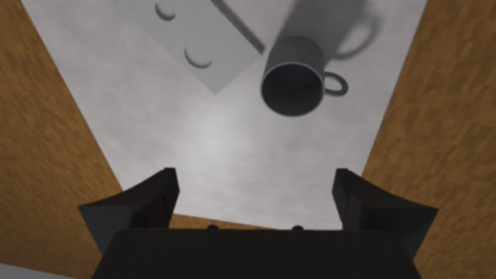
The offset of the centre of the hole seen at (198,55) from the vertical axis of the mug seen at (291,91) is 165 mm.
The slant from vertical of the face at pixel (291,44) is 0 degrees.
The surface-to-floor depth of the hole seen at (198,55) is 5 mm.
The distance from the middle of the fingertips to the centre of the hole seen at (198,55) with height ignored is 178 mm.
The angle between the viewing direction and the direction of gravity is 44 degrees.
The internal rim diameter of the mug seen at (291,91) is 88 mm.
